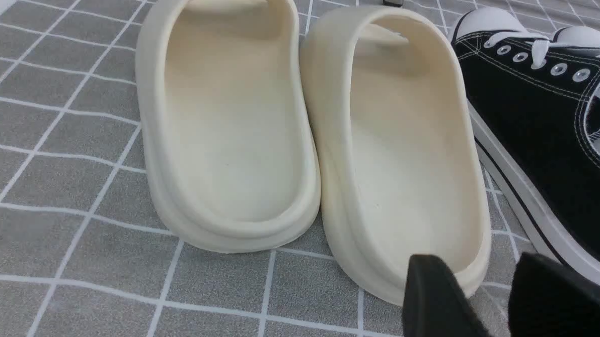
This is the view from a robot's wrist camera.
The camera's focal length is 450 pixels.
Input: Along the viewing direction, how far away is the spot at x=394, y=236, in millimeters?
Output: The depth is 242 mm.
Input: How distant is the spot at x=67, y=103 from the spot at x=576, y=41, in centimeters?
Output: About 33.7 cm.
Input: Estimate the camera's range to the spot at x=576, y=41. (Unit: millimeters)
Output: I'd estimate 303 mm.
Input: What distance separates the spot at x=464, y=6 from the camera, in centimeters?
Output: I'd estimate 52.7 cm.
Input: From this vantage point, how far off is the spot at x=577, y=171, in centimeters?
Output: It's about 26.0 cm away.
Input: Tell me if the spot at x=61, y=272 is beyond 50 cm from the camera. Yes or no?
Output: No.
